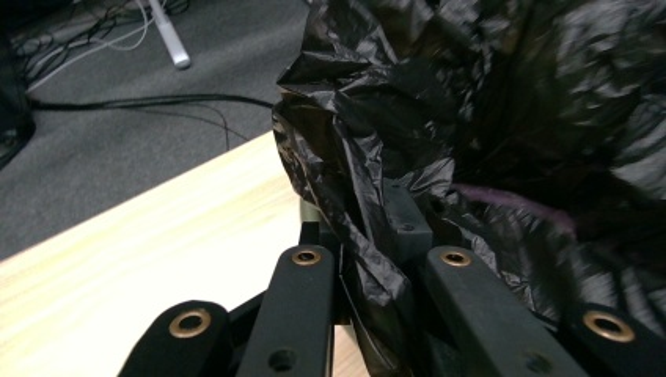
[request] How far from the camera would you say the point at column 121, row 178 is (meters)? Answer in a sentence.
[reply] The estimated depth of the point at column 121, row 178 from the camera is 1.205 m.
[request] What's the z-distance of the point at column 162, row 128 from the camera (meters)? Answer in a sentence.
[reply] The point at column 162, row 128 has a depth from the camera of 1.337 m.
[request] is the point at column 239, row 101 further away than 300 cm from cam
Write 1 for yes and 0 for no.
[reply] 0
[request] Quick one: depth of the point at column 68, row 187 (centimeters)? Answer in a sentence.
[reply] From the lens, the point at column 68, row 187 is about 118.6 cm away.
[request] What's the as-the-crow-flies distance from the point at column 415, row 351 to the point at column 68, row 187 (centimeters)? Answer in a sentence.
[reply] The point at column 415, row 351 and the point at column 68, row 187 sit about 146.2 cm from each other.
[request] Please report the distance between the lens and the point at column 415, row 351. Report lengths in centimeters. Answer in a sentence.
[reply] The point at column 415, row 351 has a depth from the camera of 7.4 cm.
